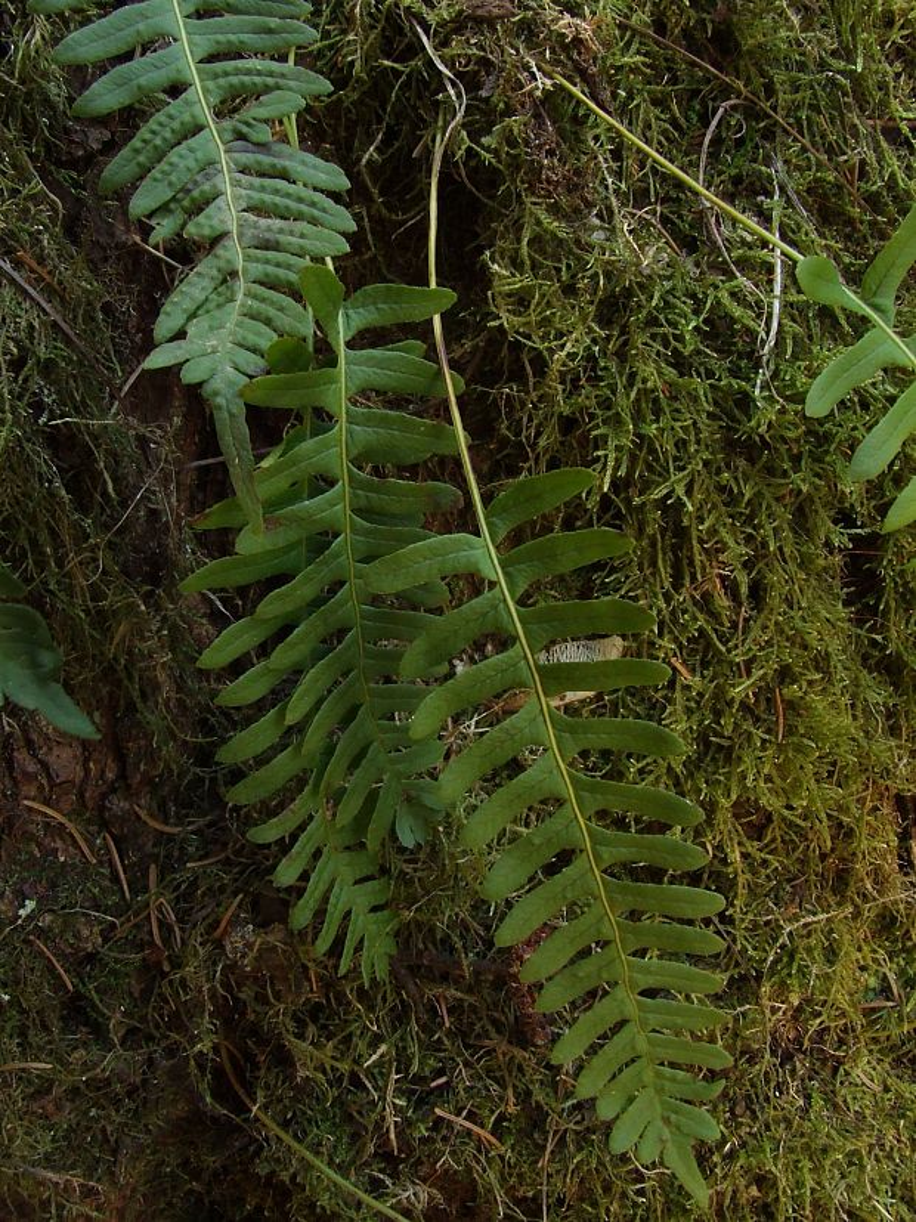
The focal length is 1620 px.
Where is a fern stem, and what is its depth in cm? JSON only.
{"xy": [516, 621], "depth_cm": 42.2}
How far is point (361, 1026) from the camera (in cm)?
48.3
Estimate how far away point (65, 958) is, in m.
0.470
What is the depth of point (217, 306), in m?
0.406
